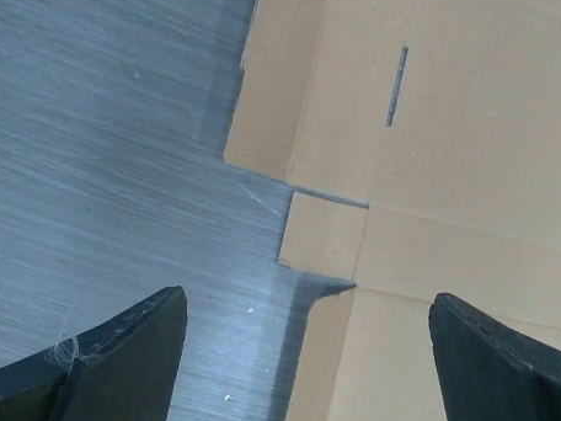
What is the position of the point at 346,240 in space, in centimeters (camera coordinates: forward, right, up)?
(35.2, 4.9, -2.2)

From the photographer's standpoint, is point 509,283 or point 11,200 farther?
point 509,283

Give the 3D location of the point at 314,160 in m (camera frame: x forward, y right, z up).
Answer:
(0.351, 0.025, 0.036)

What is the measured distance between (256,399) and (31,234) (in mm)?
192

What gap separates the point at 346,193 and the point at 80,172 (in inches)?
7.26

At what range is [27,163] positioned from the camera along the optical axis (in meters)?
0.333

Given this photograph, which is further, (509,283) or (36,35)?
(509,283)

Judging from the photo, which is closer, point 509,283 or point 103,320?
point 103,320

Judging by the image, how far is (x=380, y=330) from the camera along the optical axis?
35.3cm

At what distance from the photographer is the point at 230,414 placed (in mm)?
342

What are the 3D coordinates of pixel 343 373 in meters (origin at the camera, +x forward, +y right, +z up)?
(0.350, 0.047, -0.121)

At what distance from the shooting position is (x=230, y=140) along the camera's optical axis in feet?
1.134

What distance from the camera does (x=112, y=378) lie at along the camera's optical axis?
0.316ft

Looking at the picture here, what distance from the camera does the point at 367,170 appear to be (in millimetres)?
355

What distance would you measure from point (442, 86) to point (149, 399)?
320 mm

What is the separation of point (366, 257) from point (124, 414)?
0.885 ft

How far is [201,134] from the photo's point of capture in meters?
0.344

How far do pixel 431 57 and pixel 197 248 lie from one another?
0.730ft

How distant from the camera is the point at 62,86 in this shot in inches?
13.22

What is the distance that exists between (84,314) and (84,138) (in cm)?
12.0

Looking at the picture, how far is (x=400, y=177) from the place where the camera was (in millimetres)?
357
